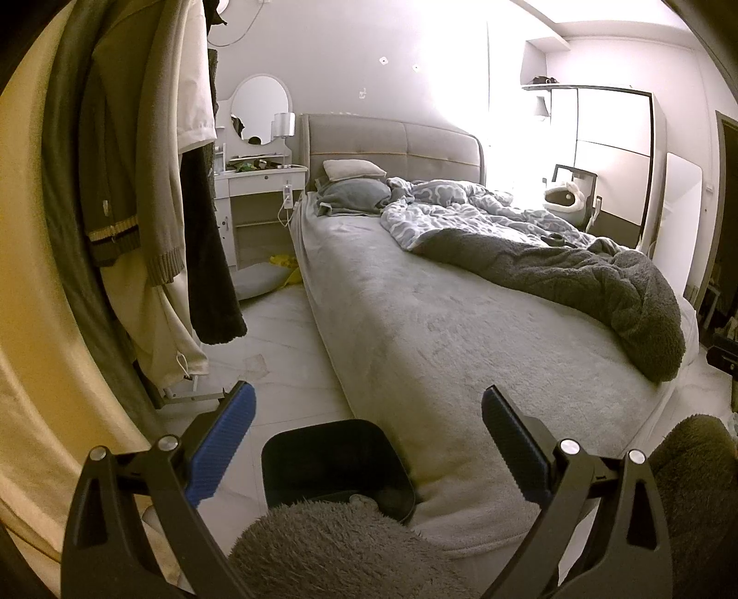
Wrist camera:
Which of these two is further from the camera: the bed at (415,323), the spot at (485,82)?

the spot at (485,82)

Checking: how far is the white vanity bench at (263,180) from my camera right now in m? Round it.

about 1.5m

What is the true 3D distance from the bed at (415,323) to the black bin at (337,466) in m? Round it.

about 0.3m

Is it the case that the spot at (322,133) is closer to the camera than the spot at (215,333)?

no

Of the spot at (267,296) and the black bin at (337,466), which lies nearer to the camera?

the black bin at (337,466)

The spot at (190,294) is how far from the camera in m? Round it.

about 0.6m

